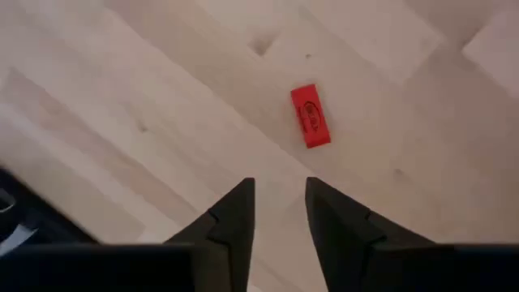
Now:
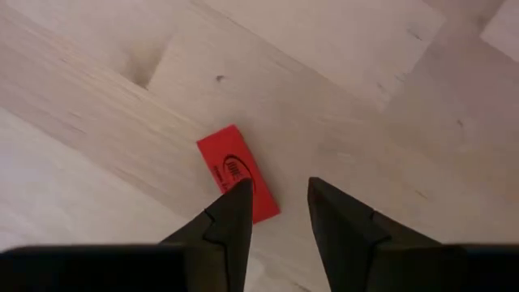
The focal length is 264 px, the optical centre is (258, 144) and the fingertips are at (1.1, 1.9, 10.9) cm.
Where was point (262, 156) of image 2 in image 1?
[325, 105]
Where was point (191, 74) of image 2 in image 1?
[292, 51]
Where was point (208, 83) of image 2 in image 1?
[301, 58]
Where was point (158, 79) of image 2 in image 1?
[270, 52]
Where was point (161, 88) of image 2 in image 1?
[272, 58]
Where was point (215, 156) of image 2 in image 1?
[299, 101]
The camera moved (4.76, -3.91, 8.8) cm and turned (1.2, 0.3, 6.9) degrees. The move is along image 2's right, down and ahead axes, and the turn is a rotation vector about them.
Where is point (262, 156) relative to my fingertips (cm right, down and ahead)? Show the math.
Match in image 1: (325, 105)
Lens distortion: small
Corrected for the turn = (325, 105) rotated by (-1.2, -0.3, -6.9) degrees = (319, 103)
Disparity in x = 319 - 262 = 57 px
Pixels from centre = 319 - 258 = 61 px
Depth = (focal length * move right - pixels from centre * move ahead) / disparity = (264 * 4.76 - 61 * 8.8) / 57 = (1256.64 - 536.8) / 57 = 719.84 / 57 = 12.6 cm
Right of the camera = (x - centre x) * depth / focal length = (262 - 258) * 12.6 / 264 = 0.2 cm
Down from the camera = (y - centre y) * depth / focal length = (156 - 144) * 12.6 / 264 = 0.6 cm
From the fingertips = (right, down, depth) - fingertips = (0.2, 0.6, 12.6) - (1.1, 1.9, 10.9) = (-0.9, -1.3, 1.7) cm
Would the fingertips close on that exact spot? no
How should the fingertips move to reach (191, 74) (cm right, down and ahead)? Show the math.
Match in image 1: (292, 51)
Lens distortion: small
Corrected for the turn = (292, 51) rotated by (-1.2, -0.3, -6.9) degrees = (279, 54)
Disparity in x = 279 - 191 = 88 px
Pixels from centre = 279 - 258 = 21 px
Depth = (focal length * move right - pixels from centre * move ahead) / disparity = (264 * 4.76 - 21 * 8.8) / 88 = (1256.64 - 184.8) / 88 = 1071.84 / 88 = 12.2 cm
Right of the camera = (x - centre x) * depth / focal length = (191 - 258) * 12.2 / 264 = -3.1 cm
Down from the camera = (y - centre y) * depth / focal length = (74 - 144) * 12.2 / 264 = -3.2 cm
From the fingertips = (right, down, depth) - fingertips = (-3.1, -3.2, 12.2) - (1.1, 1.9, 10.9) = (-4.2, -5.1, 1.3) cm
Would the fingertips close on that exact spot? no
